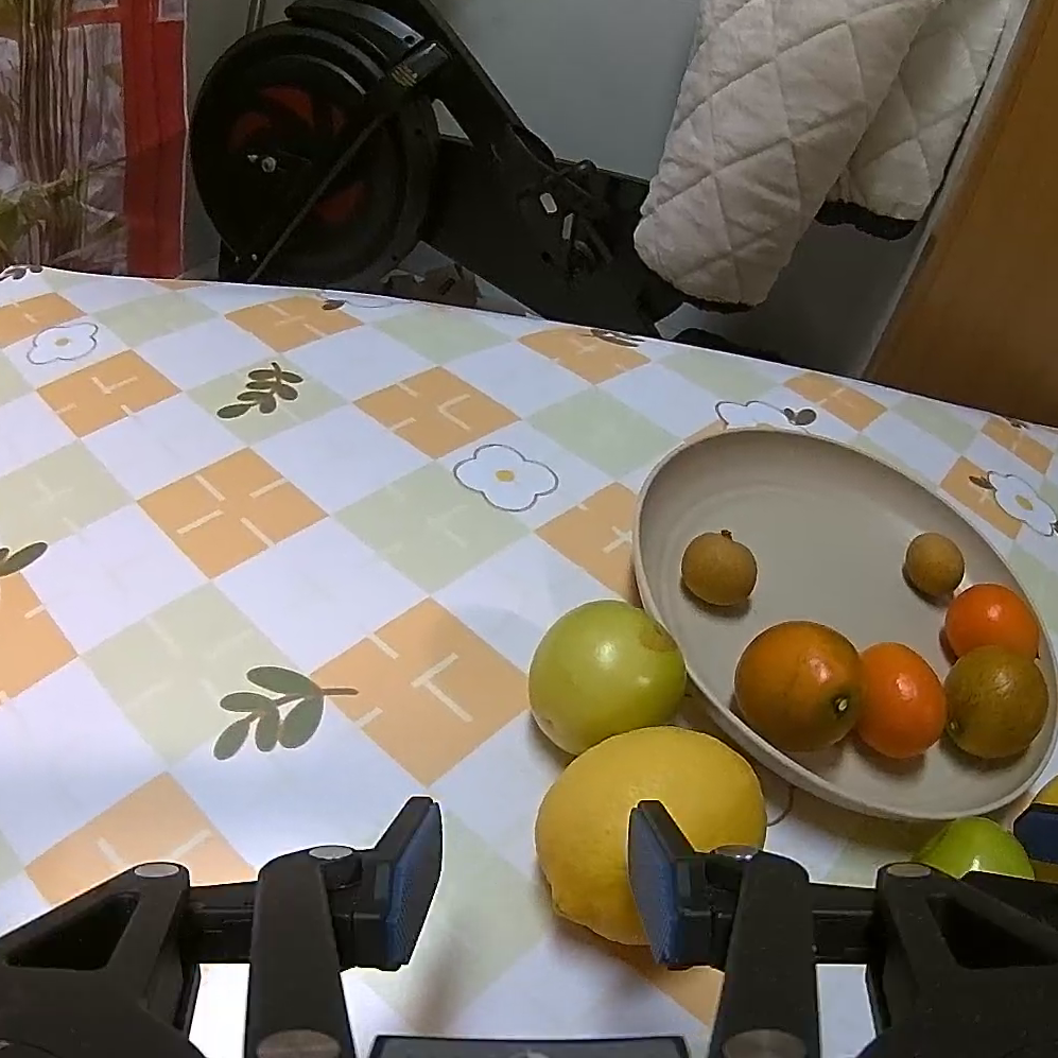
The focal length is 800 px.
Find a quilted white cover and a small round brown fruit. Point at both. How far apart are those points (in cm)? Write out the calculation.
Quilted white cover: at (846, 34), depth: about 53.6 cm
Small round brown fruit: at (716, 566), depth: about 29.1 cm
Difference across the image: about 57.4 cm
Depth difference = 53.6 - 29.1 = 24.5 cm
Total distance = sqrt(difference across the image^2 + depth difference^2) = sqrt(57.4^2 + 24.5^2) = 62.4 cm
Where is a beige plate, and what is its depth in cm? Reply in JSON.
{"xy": [828, 518], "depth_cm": 35.0}
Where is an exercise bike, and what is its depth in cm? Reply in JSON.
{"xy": [322, 158], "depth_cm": 100.6}
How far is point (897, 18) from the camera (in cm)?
50.9
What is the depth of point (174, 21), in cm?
66.5
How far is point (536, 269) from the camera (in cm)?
108.0
